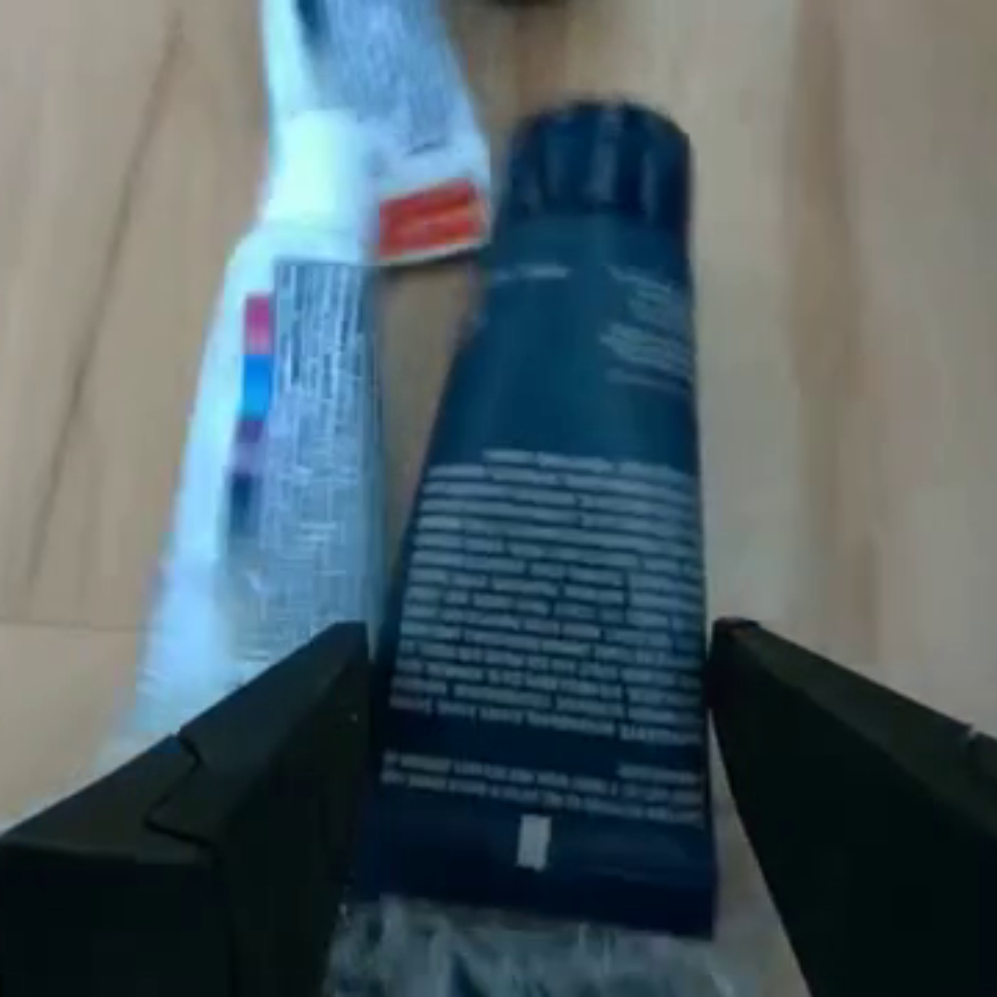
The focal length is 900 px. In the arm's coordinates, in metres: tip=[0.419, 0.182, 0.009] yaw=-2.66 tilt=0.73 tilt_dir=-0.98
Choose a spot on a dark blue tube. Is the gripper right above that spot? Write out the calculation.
Dark blue tube: at (560, 555)
Going straight down, the gripper lands at: (536, 658)
Error right in the picture ≈ 0.003 m
Error up in the picture ≈ 0.010 m
Picture right, in the arm's axes = (cos(yaw), sin(yaw)) = (cos(-2.66), sin(-2.66)) = (-0.886, -0.463)
Picture up, in the arm's axes = (-sin(yaw), cos(yaw)) = (0.463, -0.886)
Move = error right × picture right + error up × picture up = 0.003 × (-0.886, -0.463) + 0.010 × (0.463, -0.886) = (0.002, -0.010) m
Goal = tip + move = (0.419, 0.182) + (0.002, -0.010) = (0.421, 0.172) m
Distance to move = √(0.002² + (-0.010)²) = 0.010 m
Lined up (within 0.02 m)? 0.010 < 0.02, so yes
